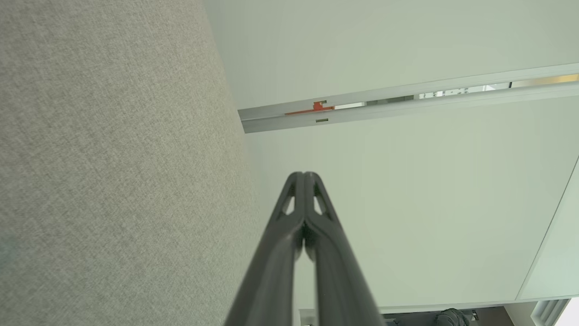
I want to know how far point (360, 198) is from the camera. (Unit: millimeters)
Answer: Approximately 897 millimeters.
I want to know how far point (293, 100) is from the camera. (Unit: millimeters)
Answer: Approximately 740 millimeters.
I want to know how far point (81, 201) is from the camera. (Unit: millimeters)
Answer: Approximately 158 millimeters.
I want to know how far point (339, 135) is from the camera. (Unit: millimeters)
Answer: Approximately 784 millimeters.
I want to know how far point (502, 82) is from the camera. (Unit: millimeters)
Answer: Approximately 666 millimeters.
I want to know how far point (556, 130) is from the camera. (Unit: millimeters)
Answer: Approximately 706 millimeters.
